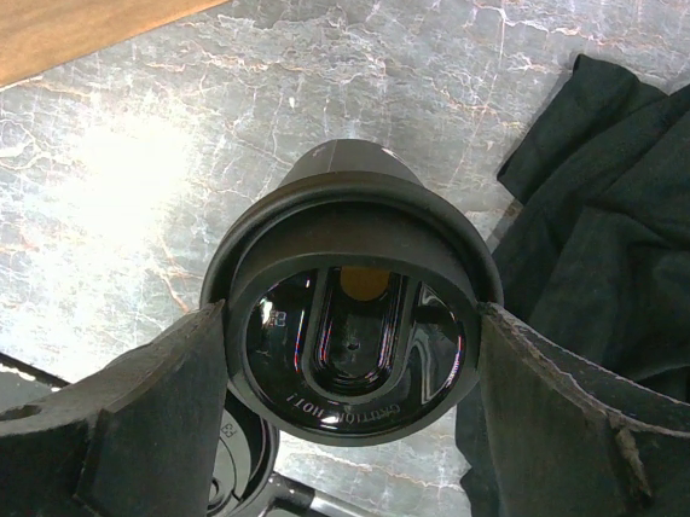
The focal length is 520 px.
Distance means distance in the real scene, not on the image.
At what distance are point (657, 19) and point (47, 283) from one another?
395mm

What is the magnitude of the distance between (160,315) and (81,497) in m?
0.275

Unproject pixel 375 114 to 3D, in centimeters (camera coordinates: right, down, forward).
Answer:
(1.8, -8.4, 30.3)

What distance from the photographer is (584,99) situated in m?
0.292

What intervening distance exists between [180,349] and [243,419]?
123 millimetres

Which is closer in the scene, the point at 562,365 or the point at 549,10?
the point at 562,365

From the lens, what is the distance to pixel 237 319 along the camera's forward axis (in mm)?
144

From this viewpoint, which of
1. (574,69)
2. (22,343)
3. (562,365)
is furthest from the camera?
(22,343)

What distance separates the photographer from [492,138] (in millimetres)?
307

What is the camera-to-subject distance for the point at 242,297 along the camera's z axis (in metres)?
0.141

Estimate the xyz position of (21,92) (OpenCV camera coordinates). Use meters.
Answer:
(-0.183, -0.094, 0.298)

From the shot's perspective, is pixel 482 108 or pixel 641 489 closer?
pixel 641 489

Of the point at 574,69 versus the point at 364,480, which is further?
the point at 364,480

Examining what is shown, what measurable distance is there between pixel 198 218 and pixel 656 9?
11.52 inches

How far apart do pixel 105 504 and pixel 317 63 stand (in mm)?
265

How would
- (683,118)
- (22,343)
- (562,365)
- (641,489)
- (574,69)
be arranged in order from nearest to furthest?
(641,489) → (562,365) → (683,118) → (574,69) → (22,343)

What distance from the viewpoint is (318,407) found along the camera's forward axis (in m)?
0.158

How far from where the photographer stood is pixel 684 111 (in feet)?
0.925

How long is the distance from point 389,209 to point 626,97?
215 mm

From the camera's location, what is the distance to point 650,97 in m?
0.288

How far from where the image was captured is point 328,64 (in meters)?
0.296

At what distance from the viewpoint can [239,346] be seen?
14.7cm

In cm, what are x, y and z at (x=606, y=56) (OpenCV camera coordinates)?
(15.2, -11.7, 29.6)
